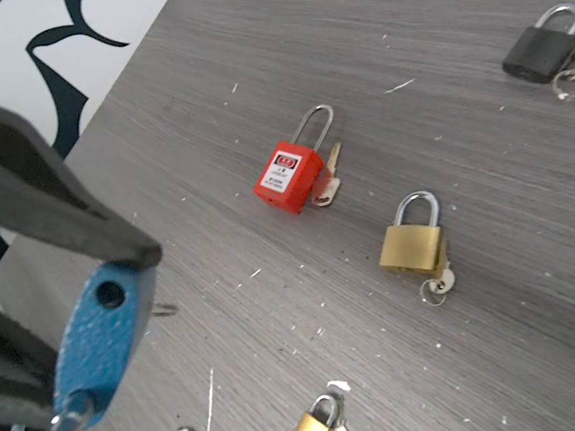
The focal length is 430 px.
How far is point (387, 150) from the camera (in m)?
0.317
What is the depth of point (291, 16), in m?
0.436
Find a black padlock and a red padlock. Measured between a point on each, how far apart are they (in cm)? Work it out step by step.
Black padlock: pixel (541, 53), depth: about 26.9 cm
Red padlock: pixel (285, 184), depth: about 32.8 cm
Gap in the image plane: about 17.8 cm
Depth gap = 32.8 - 26.9 = 5.9 cm
Total distance = sqrt(gap in the image plane^2 + depth gap^2) = sqrt(17.8^2 + 5.9^2) = 18.8 cm
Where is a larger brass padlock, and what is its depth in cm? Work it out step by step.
Position in the image: (413, 243)
Opposite edges: (388, 227), (441, 234)
Apparent size = sqrt((441 - 388)^2 + (234 - 227)^2) = 53 px
True size: about 3.4 cm
Distance = focal length * true size / apparent size = 430 * 3.4 / 53 = 27.6 cm
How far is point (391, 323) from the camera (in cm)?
26.8
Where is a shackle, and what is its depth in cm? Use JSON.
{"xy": [422, 195], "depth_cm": 28.3}
